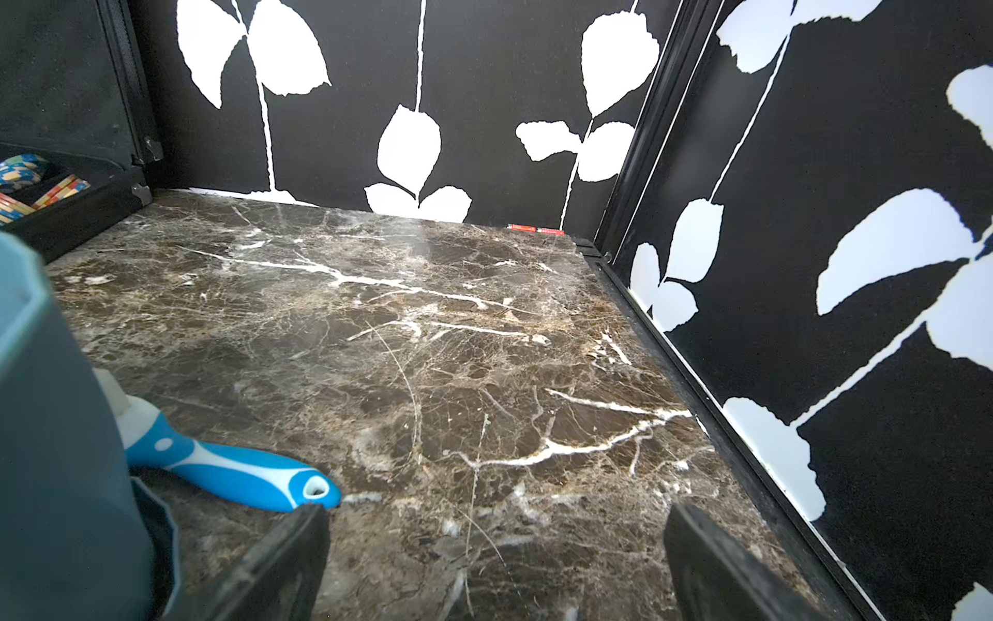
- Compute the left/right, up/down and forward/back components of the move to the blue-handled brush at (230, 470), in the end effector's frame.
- left: 12.7cm / down: 4.7cm / forward: 5.6cm
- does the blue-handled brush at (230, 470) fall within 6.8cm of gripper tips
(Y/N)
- N
